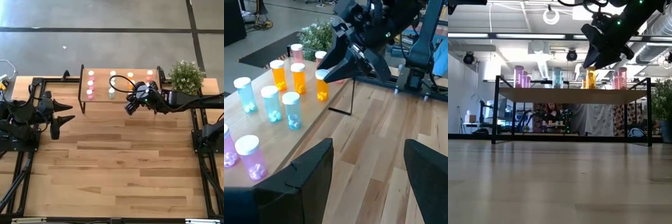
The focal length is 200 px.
Prompt: Which is further into the scene, the spot at pixel <440, 85> or the spot at pixel <309, 192>? Tell me briefly.
Response: The spot at pixel <440, 85> is deeper.

Prompt: What's the length of the vector from the spot at pixel <363, 148> to the spot at pixel <248, 24>? Use m. A rough figure will do. Tell me briefly.
Response: The distance is about 4.2 meters.

Prompt: Depth of the spot at pixel <263, 40> from the viewer? Use m. A rough figure will do. Tell me briefly.
Response: Somewhere near 3.4 meters.

Prompt: Out of the spot at pixel <237, 59> and the spot at pixel <248, 24>, which is closer in? Tell me briefly.
Response: The spot at pixel <237, 59>.

Prompt: Pick the farther one: the spot at pixel <363, 148> or the spot at pixel <288, 43>. Tell me briefly.
Response: The spot at pixel <288, 43>, by depth.

